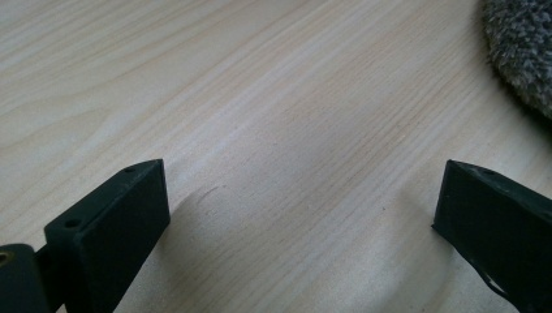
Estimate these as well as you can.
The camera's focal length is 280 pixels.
### Q: distance between the cloth at <525, 44> and the spot at <188, 273>?
15.1 centimetres

### How much distance lies between the spot at <494, 134> and the spot at <244, 230>, point to point?
10.5 centimetres

### Let me know the depth of the cloth at <525, 44>.
11.0 centimetres

### What's the distance from my viewpoint to the spot at <188, 273>?
9.2 centimetres

